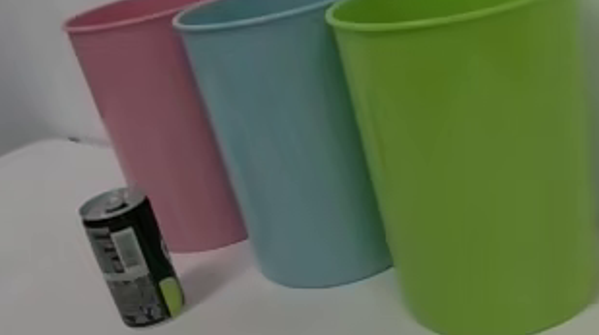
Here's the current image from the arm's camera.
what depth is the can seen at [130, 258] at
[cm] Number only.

58.3

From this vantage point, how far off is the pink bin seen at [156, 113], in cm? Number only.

66.6

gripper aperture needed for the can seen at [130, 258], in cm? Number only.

5.0

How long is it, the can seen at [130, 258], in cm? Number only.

11.3

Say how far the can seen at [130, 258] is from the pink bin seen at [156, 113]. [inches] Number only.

5.7

